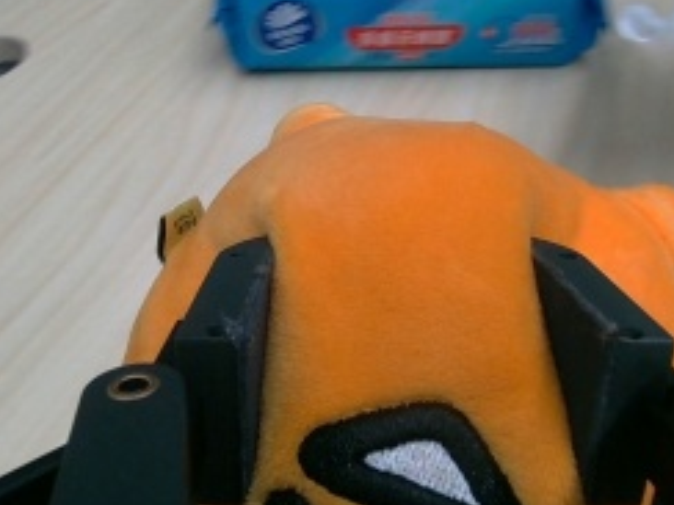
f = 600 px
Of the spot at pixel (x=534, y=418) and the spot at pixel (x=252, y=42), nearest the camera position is the spot at pixel (x=534, y=418).
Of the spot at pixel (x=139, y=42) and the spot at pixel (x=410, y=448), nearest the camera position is the spot at pixel (x=410, y=448).
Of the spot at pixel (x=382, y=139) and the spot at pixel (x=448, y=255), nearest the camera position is the spot at pixel (x=448, y=255).
